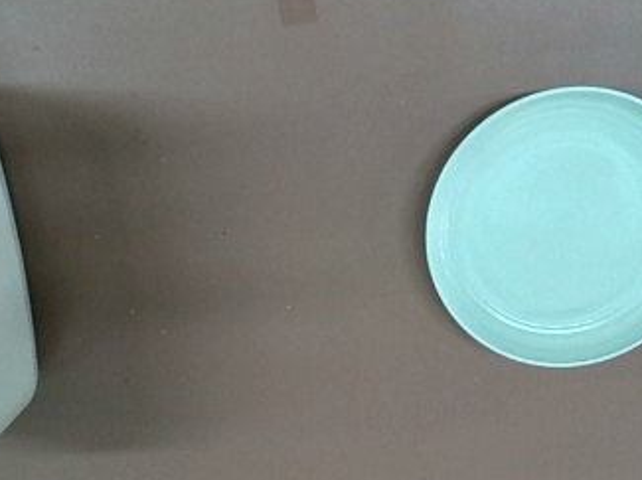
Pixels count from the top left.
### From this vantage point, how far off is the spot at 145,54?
Close to 20.8 in.

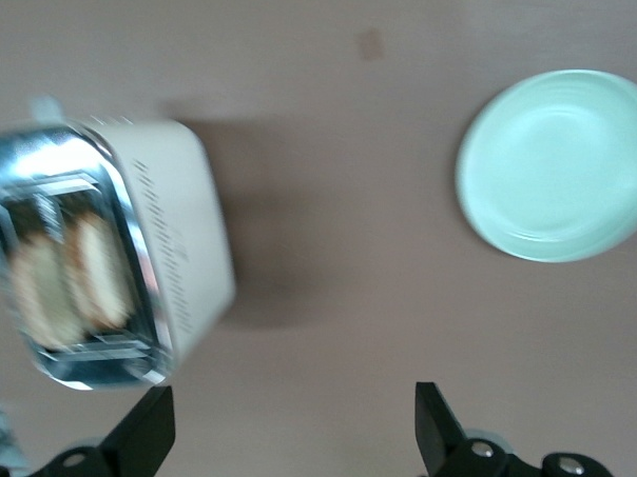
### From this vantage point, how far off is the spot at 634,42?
Close to 15.6 in.

